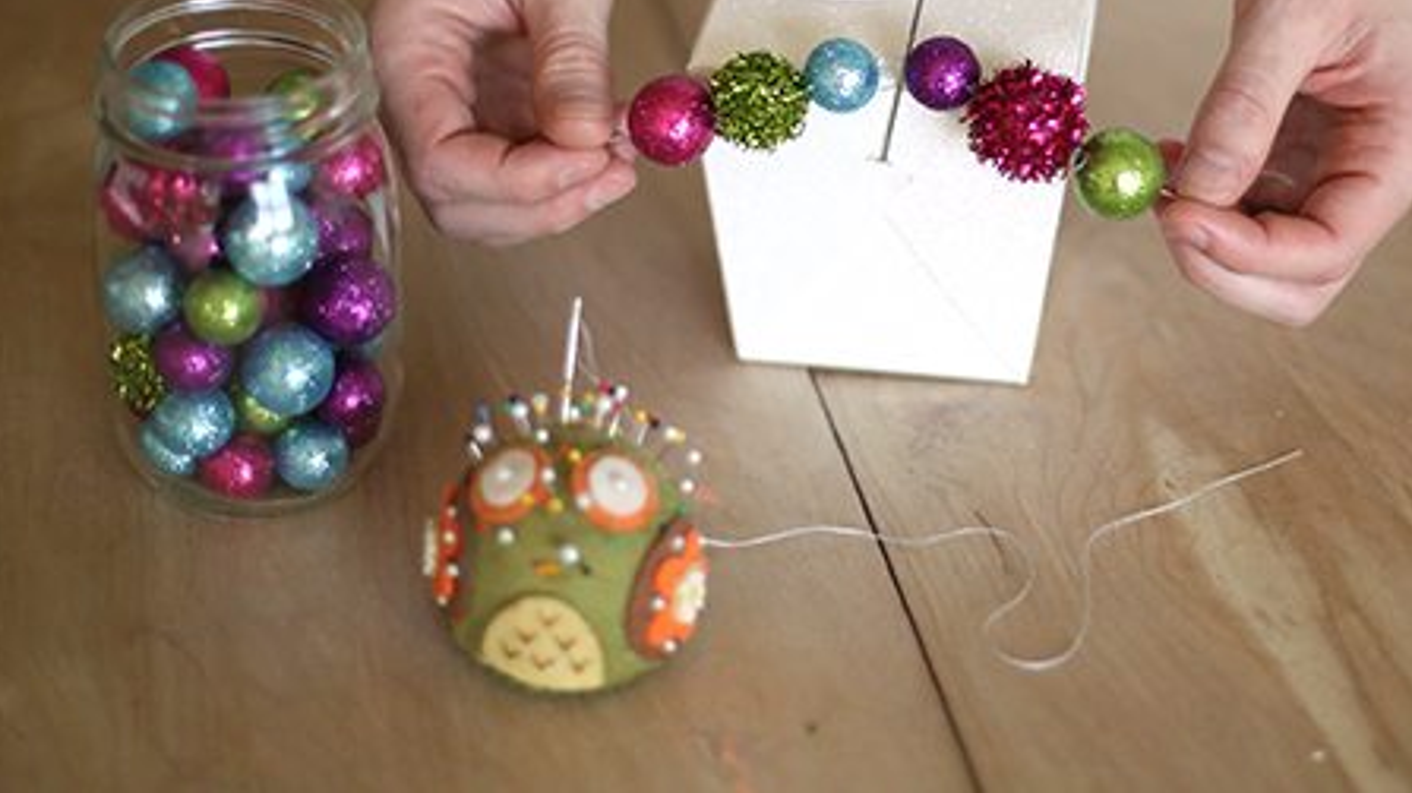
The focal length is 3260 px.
the owl pin cushion est. width (centimetres):
6.4
the pink glitter ball at (1028, 121) est. width (centimetres):
3.1
the pink glitter ball at (1028, 121) depth (from camera) (centimetres):
82.1
